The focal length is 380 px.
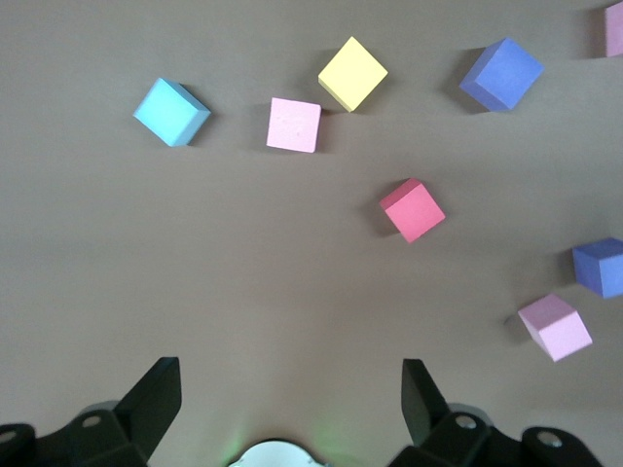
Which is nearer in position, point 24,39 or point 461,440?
point 461,440

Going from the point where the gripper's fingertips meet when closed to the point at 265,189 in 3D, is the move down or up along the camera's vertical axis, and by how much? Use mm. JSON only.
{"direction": "up", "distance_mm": 134}

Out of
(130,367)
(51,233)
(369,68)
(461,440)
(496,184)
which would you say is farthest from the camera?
(130,367)

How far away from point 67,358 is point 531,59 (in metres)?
0.84

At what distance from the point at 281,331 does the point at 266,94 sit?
370mm

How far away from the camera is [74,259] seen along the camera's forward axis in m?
0.60

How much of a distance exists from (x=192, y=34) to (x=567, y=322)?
664mm

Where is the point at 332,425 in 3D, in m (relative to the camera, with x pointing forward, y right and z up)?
(0.680, 0.032, -0.341)

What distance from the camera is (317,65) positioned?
0.51m

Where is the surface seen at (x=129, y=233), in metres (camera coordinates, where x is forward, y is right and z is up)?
(0.586, -0.288, 0.006)

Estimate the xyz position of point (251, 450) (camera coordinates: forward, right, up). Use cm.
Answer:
(68.1, -11.4, -38.8)

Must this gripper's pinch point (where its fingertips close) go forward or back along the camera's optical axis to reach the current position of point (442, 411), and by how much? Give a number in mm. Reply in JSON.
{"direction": "back", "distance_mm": 49}

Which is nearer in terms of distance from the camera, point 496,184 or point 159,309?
point 496,184

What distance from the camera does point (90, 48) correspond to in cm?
51.2

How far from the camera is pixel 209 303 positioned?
0.62 metres

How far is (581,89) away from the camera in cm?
51.3

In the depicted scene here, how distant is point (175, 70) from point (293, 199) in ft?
0.79

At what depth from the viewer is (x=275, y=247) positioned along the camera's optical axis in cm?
58.7

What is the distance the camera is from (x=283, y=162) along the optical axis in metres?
0.55

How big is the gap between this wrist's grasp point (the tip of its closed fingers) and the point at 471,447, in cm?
8.7

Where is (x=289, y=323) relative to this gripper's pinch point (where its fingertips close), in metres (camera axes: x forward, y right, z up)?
(0.460, -0.031, -0.080)

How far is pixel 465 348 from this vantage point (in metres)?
0.63

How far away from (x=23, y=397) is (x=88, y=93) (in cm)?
55.4

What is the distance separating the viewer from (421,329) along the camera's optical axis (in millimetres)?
622

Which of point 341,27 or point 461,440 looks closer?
point 461,440

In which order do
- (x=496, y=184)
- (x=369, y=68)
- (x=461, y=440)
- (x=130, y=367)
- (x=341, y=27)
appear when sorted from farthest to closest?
(x=130, y=367)
(x=496, y=184)
(x=341, y=27)
(x=369, y=68)
(x=461, y=440)

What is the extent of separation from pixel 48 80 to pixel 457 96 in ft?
1.87
